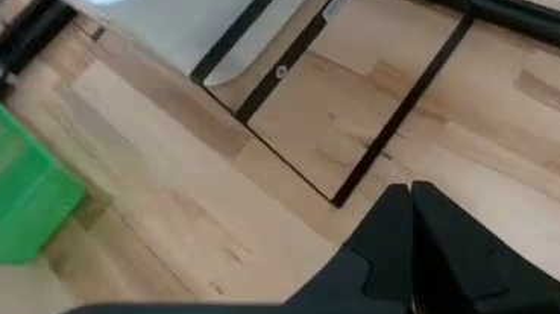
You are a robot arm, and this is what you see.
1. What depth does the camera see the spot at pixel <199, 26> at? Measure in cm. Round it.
The depth is 25 centimetres.
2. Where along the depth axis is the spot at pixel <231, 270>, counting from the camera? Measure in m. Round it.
Approximately 0.41 metres.
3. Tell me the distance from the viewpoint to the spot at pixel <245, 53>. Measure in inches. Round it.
About 11 inches.
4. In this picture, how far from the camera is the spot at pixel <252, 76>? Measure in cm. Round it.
Somewhere near 28 centimetres.
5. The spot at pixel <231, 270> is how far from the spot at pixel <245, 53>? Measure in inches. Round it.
About 8 inches, straight-line.
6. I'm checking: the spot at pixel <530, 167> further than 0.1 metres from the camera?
Yes
